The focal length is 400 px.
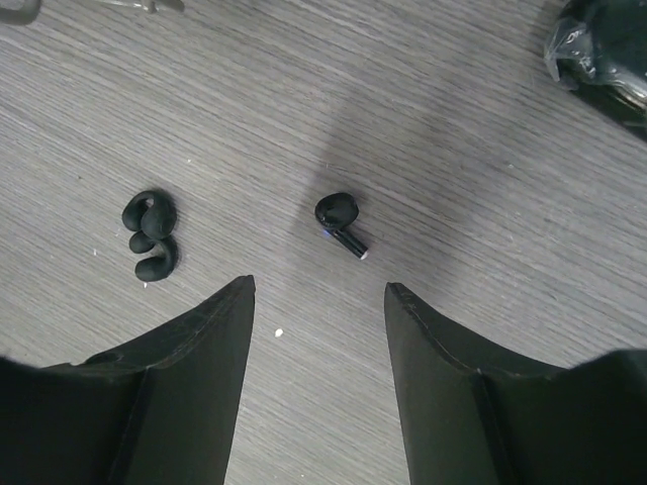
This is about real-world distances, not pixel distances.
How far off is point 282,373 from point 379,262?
8.5 centimetres

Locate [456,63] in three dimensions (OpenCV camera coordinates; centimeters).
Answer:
(4.9, -6.6, 14.5)

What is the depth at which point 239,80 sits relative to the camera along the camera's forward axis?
0.552ft

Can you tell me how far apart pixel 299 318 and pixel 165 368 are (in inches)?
5.30

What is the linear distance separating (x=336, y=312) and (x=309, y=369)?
0.038 metres

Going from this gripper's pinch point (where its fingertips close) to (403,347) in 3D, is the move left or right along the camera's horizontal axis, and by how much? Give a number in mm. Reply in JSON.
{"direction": "right", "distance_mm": 25}

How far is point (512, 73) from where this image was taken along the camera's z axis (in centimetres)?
14.2

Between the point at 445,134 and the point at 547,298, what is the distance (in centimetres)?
8.1

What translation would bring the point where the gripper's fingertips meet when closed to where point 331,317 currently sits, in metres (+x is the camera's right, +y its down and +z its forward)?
(0.006, 0.019, 0.045)

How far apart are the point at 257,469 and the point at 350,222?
17.4 cm

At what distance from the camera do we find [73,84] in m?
0.190

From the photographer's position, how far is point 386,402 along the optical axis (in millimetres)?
202

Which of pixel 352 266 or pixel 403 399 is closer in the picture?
pixel 403 399

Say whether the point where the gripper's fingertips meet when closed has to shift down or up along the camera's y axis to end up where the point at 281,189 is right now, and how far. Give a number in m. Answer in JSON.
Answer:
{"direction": "up", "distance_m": 0.042}

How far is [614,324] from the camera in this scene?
16.1 cm

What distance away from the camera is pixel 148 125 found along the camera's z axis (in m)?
0.186

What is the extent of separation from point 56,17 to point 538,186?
0.735ft

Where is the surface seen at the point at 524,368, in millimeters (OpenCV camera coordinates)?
(35, 22, 68)

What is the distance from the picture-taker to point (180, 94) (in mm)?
177

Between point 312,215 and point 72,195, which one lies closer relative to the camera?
point 312,215

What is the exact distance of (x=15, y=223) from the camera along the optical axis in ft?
0.751

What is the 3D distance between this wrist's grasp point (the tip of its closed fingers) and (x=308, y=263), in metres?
0.039

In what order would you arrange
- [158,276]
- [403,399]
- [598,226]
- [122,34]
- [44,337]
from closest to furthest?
1. [403,399]
2. [598,226]
3. [122,34]
4. [158,276]
5. [44,337]

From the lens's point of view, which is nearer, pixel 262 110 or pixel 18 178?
pixel 262 110

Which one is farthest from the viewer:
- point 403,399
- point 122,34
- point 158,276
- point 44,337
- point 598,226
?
point 44,337

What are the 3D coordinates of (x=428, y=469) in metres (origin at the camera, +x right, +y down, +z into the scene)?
(0.023, 0.051, 0.088)

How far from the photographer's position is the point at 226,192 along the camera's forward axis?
0.187m
